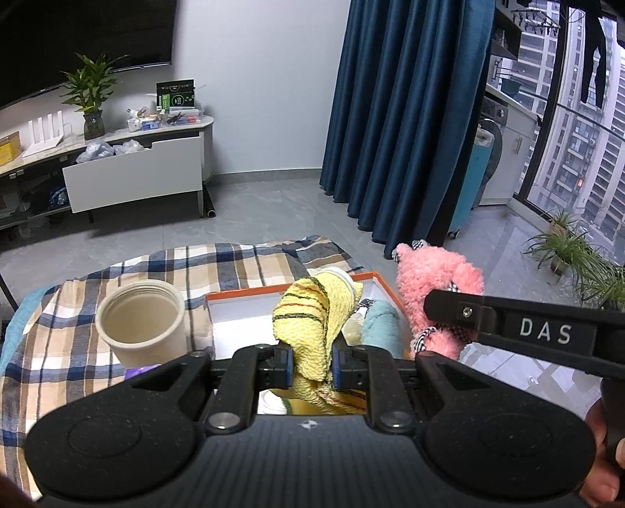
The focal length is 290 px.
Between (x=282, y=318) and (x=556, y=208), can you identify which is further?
(x=556, y=208)

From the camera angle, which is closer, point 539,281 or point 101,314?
point 101,314

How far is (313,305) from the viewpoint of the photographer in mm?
130

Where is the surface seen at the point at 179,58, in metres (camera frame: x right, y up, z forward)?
(-0.536, 0.870, 0.888)

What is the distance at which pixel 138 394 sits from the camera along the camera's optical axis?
0.208 feet

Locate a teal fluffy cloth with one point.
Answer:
(381, 326)

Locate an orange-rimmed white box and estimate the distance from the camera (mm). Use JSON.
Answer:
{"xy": [250, 297], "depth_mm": 298}

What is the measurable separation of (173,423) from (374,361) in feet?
0.22

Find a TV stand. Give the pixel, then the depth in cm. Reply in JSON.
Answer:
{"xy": [133, 172], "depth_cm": 80.9}

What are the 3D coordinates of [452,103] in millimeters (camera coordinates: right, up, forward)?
(416, 480, 674)

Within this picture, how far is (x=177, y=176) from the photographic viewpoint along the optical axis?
2.971 ft

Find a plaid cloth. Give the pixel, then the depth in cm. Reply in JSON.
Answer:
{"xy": [78, 352], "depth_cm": 22.8}

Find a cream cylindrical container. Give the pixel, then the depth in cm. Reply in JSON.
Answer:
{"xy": [143, 321], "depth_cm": 21.8}

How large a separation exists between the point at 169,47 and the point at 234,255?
105.9cm

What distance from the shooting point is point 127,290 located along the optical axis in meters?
0.20

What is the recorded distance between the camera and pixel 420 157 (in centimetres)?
83.8

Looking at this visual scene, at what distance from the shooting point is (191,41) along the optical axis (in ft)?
2.81

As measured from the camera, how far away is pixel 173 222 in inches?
42.42

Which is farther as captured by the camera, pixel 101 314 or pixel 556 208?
pixel 556 208

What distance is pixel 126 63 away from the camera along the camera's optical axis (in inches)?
29.59

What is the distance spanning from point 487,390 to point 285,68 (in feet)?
4.63

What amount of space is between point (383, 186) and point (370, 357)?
107.7 cm

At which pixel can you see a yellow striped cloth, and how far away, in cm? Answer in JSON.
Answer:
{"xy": [309, 313], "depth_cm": 12.7}
